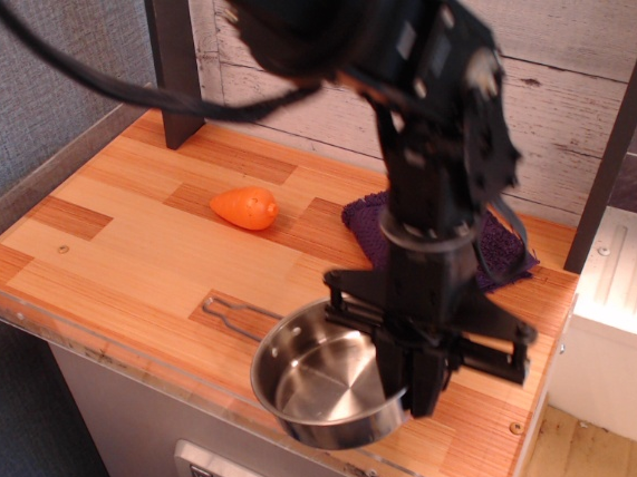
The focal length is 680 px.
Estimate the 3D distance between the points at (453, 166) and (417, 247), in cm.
3.7
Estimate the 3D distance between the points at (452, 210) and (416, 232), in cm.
1.8
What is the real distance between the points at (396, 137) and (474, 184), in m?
0.042
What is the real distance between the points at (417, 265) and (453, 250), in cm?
2.0
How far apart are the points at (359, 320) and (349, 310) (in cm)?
0.7
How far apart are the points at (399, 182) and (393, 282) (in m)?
0.051
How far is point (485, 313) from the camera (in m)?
0.305
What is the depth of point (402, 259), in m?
0.293
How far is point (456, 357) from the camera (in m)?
0.318
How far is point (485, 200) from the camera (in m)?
0.272
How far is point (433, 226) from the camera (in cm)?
27.3
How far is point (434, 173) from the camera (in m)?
0.259
